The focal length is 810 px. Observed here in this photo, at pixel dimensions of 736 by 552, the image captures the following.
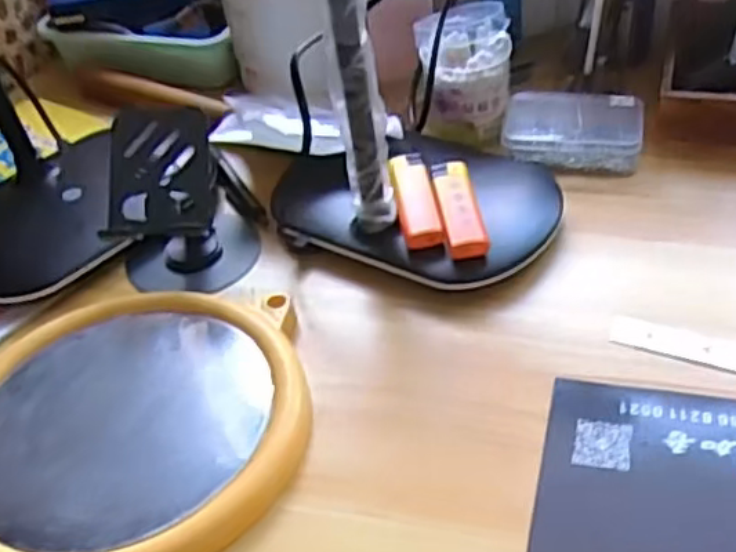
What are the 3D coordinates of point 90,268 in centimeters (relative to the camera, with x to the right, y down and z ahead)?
(-17.0, -0.3, 52.3)

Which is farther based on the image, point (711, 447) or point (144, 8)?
point (144, 8)

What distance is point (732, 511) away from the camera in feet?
1.120

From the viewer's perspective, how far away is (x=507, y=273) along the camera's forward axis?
487 millimetres

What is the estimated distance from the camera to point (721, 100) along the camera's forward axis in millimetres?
536

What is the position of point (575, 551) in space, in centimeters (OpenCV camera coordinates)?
(9.1, 12.1, 33.9)

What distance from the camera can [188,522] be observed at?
0.358 m

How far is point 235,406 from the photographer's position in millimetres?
413

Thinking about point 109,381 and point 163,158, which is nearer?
point 109,381

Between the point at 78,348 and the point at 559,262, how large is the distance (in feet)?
0.927

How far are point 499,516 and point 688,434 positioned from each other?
104mm

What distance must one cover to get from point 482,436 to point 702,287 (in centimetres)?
15.9

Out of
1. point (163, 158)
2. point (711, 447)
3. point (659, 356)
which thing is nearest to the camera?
point (711, 447)

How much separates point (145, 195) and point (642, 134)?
326 mm

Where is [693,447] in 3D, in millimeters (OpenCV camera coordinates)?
(158, 83, 370)

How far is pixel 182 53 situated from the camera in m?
0.689

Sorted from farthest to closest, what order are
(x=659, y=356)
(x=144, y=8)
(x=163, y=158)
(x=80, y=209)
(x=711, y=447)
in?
(x=144, y=8) → (x=80, y=209) → (x=163, y=158) → (x=659, y=356) → (x=711, y=447)

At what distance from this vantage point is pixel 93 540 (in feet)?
1.196

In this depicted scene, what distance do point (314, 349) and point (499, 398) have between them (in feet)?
0.365

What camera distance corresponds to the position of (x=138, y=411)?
416mm

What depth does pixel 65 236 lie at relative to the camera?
0.538m

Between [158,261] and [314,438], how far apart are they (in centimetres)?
18.6
